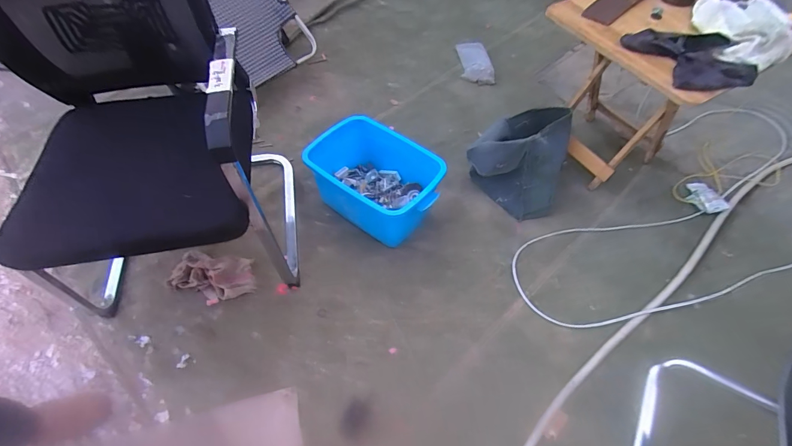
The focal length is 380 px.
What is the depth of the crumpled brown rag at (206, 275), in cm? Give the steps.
Edge pixels: (169, 276), (256, 287)
Actual size ≈ 26.0 cm
Size in the image = sqrt((256 - 169)^2 + (287 - 276)^2) = 88 px
Distance from the camera = focal length * actual size / size in the image = 380 * 26.0 / 88 = 112.3 cm
